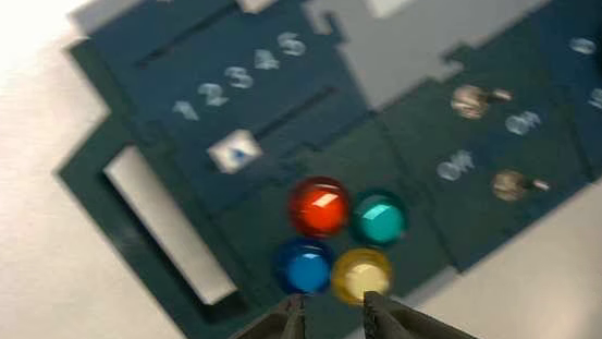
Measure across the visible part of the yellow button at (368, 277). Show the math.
Actual size ≈ 3.2 cm
Endpoints: (332, 274), (391, 280)
Apparent size = √((391 − 332)² + (280 − 274)²) = 59 px
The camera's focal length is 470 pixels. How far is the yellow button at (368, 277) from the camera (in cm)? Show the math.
Depth = focal length × actual size / apparent size = 470 × 3.2 / 59 = 25.5 cm
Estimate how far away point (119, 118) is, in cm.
22.7
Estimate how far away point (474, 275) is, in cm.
37.9
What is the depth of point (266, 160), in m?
0.241
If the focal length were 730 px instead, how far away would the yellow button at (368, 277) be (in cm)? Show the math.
Depth = focal length × actual size / apparent size = 730 × 3.2 / 59 = 39.6 cm
